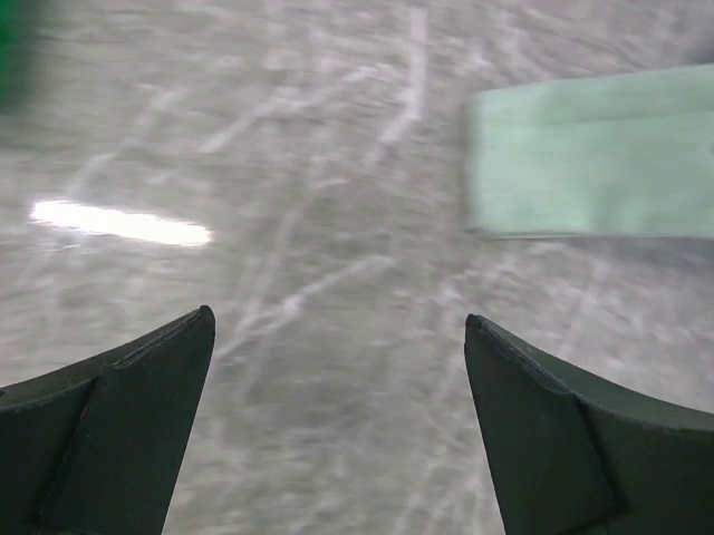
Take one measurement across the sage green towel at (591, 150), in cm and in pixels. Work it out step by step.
Actual span: about 12.2 cm
Edges: (591, 78), (591, 234)
Span in the image = 234 - 78 = 156 px
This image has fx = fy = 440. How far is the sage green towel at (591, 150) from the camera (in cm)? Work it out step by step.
Depth = focal length * actual span / span in the image = 440 * 12.2 / 156 = 34.4 cm
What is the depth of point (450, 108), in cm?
38.8
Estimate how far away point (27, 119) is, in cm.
28.3
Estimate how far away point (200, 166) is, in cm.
31.8
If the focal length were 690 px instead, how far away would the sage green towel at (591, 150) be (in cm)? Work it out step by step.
Depth = focal length * actual span / span in the image = 690 * 12.2 / 156 = 54.0 cm
